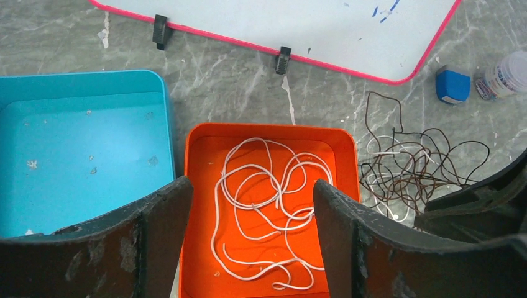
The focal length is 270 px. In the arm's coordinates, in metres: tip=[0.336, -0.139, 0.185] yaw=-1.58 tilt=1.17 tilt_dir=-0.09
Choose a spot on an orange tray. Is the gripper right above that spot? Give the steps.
Orange tray: pixel (206, 282)
Where the gripper would land: (229, 204)
Gap right in the picture ≈ -0.021 m
Gap up in the picture ≈ -0.083 m
Picture right, in the arm's axes = (cos(yaw), sin(yaw)) = (cos(-1.58), sin(-1.58)) = (-0.009, -1.000)
Picture up, in the arm's axes = (-sin(yaw), cos(yaw)) = (1.000, -0.009)
Move = gap right * picture right + gap up * picture up = -0.021 * (-0.009, -1.000) + (-0.083) * (1.000, -0.009) = (-0.083, 0.022) m
New position = tip + move = (0.336, -0.139) + (-0.083, 0.022) = (0.253, -0.117) m
Length of the move = sqrt((-0.083)^2 + 0.022^2) = 0.086 m
Lined up (within 0.02 m)? 0.086 >= 0.02, so no
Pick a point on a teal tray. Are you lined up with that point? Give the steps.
Teal tray: pixel (86, 155)
Where the gripper would land: (229, 204)
Gap right in the picture ≈ -0.160 m
Gap up in the picture ≈ 0.049 m
Picture right, in the arm's axes = (cos(yaw), sin(yaw)) = (cos(-1.58), sin(-1.58)) = (-0.009, -1.000)
Picture up, in the arm's axes = (-sin(yaw), cos(yaw)) = (1.000, -0.009)
Move = gap right * picture right + gap up * picture up = -0.160 * (-0.009, -1.000) + 0.049 * (1.000, -0.009) = (0.050, 0.160) m
New position = tip + move = (0.336, -0.139) + (0.050, 0.160) = (0.386, 0.021) m
Length of the move = sqrt(0.050^2 + 0.160^2) = 0.168 m
Lined up (within 0.02 m)? 0.168 >= 0.02, so no
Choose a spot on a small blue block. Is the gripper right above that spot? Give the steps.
Small blue block: pixel (452, 77)
Where the gripper would land: (229, 204)
Gap right in the picture ≈ 0.319 m
Gap up in the picture ≈ 0.192 m
Picture right, in the arm's axes = (cos(yaw), sin(yaw)) = (cos(-1.58), sin(-1.58)) = (-0.009, -1.000)
Picture up, in the arm's axes = (-sin(yaw), cos(yaw)) = (1.000, -0.009)
Move = gap right * picture right + gap up * picture up = 0.319 * (-0.009, -1.000) + 0.192 * (1.000, -0.009) = (0.189, -0.321) m
New position = tip + move = (0.336, -0.139) + (0.189, -0.321) = (0.525, -0.460) m
Length of the move = sqrt(0.189^2 + (-0.321)^2) = 0.373 m
Lined up (within 0.02 m)? 0.373 >= 0.02, so no
